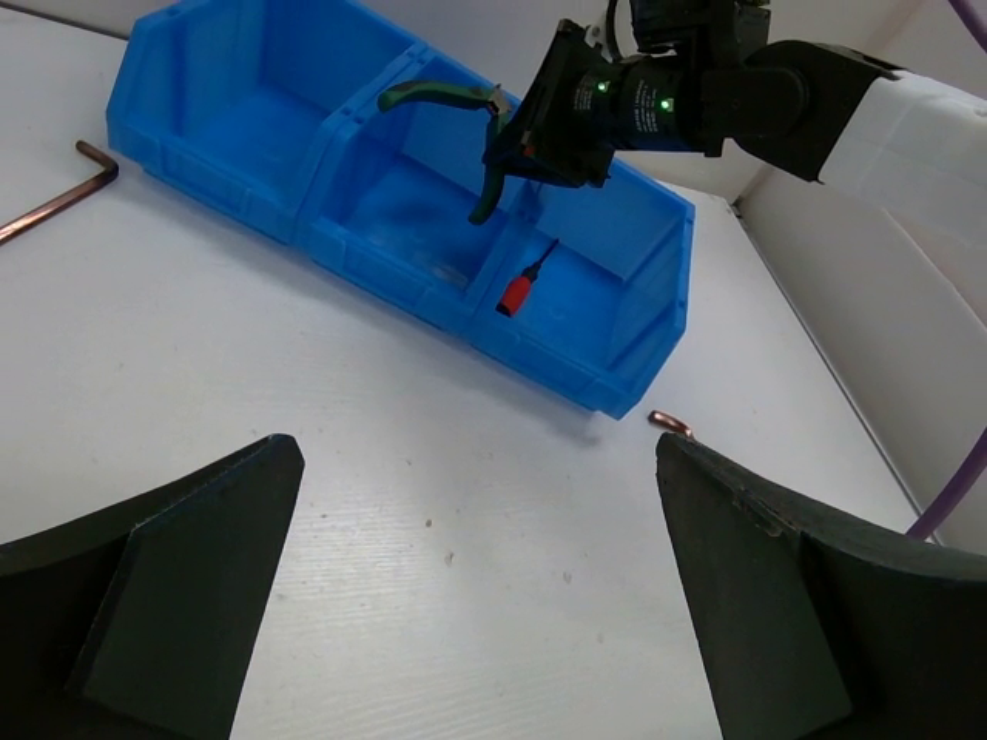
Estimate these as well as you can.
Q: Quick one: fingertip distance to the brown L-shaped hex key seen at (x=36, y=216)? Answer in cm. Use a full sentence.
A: The brown L-shaped hex key seen at (x=36, y=216) is located 43.5 centimeters from the end effector's fingertips.
